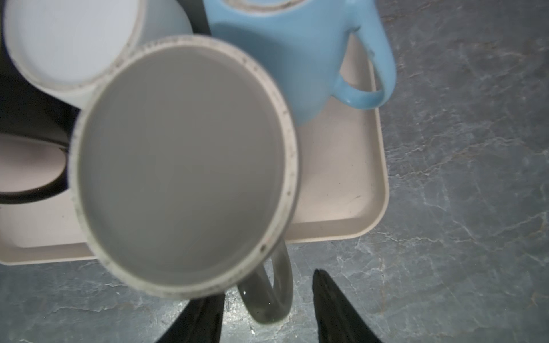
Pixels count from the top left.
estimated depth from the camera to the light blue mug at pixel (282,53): 8.2 centimeters
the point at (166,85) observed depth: 6.1 centimeters
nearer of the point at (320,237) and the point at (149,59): the point at (149,59)
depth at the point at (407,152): 15.7 centimeters
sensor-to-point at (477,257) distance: 14.9 centimeters
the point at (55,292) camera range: 19.3 centimeters
